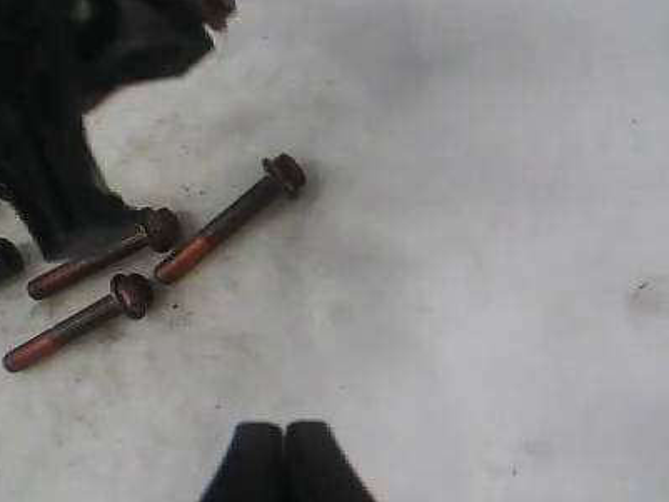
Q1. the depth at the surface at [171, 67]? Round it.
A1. 26 cm.

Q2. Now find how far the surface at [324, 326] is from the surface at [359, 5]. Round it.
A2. 13 cm.

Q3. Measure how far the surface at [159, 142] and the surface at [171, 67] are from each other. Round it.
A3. 9 cm.

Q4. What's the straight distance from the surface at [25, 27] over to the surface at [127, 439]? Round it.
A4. 19 cm.

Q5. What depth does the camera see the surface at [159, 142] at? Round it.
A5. 35 cm.

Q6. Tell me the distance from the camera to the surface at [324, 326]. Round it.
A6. 32 cm.

